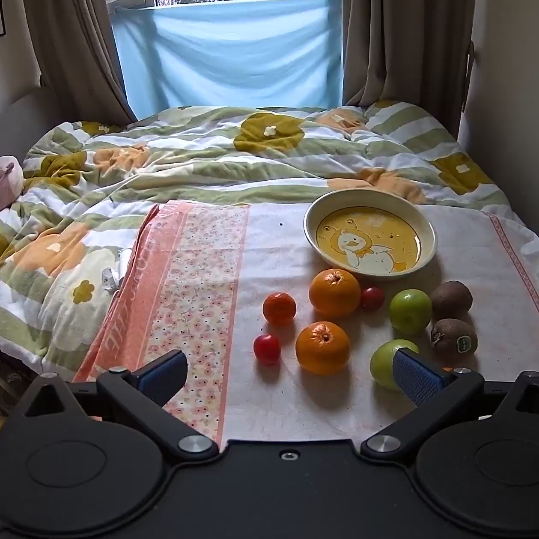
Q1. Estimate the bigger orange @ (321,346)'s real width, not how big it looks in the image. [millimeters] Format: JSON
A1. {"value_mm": 56}

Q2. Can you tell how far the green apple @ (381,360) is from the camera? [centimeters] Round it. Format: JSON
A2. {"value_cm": 31}

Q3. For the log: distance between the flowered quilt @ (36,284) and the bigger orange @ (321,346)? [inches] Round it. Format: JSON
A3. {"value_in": 30}

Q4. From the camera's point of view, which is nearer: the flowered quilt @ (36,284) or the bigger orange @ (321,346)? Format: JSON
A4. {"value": "bigger orange"}

